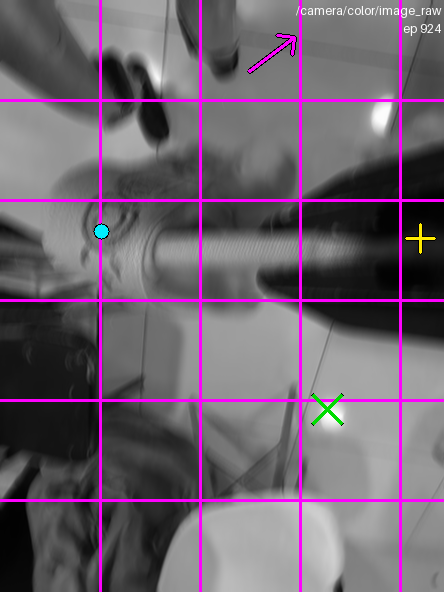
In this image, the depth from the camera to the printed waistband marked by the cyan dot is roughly one hundred four millimetres.
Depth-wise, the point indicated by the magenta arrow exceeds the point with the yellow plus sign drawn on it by seven hundred eighty-three millimetres.
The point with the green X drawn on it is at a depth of one thousand one hundred sixty-three millimetres.
